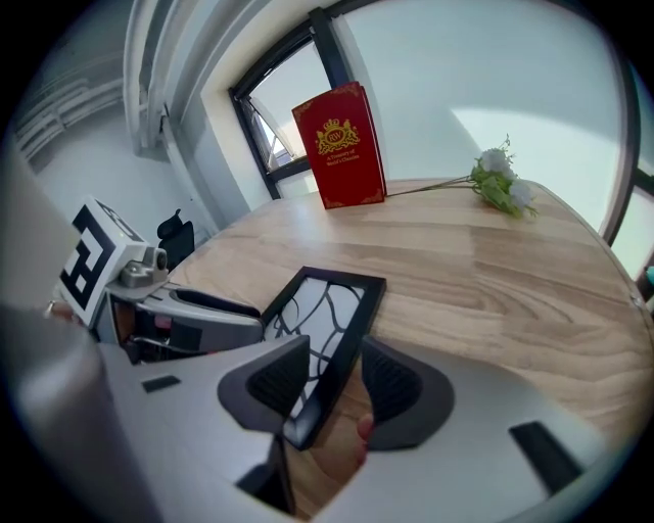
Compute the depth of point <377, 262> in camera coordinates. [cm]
18.7 centimetres.

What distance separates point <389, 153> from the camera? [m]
0.743 metres.

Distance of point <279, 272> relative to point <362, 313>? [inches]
6.2 inches.

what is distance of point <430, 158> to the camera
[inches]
25.7 inches.

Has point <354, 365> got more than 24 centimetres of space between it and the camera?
No.

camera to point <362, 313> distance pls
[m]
0.127 metres.

